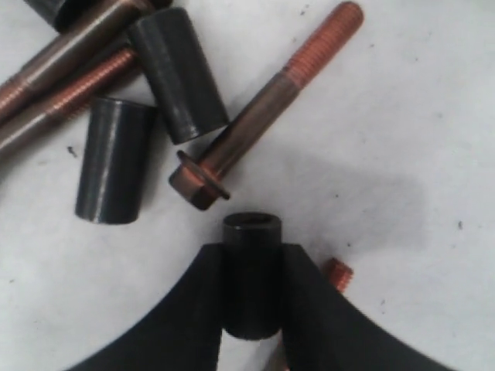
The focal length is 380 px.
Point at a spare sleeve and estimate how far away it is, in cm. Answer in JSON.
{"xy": [117, 162], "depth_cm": 10.3}
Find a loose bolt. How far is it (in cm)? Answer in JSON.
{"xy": [263, 116], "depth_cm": 11.2}
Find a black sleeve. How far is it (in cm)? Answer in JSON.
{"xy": [251, 227], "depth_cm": 10.4}
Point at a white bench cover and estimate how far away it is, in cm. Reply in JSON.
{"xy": [433, 93], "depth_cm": 12.3}
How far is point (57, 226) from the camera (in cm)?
11.7
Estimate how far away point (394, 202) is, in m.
0.13
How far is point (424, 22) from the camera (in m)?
0.12
